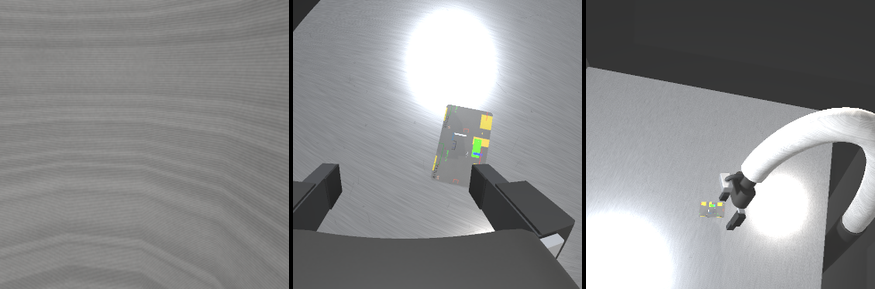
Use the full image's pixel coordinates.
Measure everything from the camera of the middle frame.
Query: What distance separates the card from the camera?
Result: roughly 20.1 cm
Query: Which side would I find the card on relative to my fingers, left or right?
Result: right
